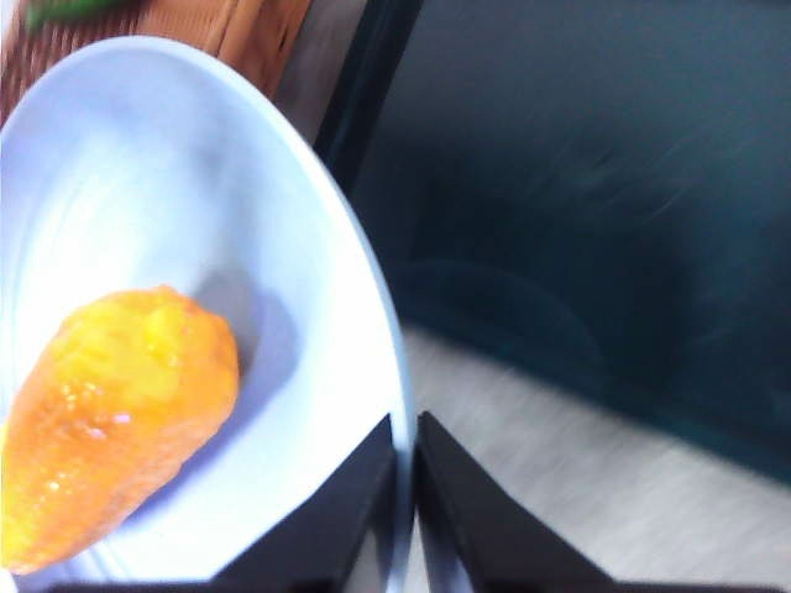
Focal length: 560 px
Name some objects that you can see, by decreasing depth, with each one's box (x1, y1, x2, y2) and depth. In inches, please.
1. brown wicker basket: [0, 0, 310, 125]; 10.3 in
2. black glass stovetop: [316, 0, 791, 479]; 8.4 in

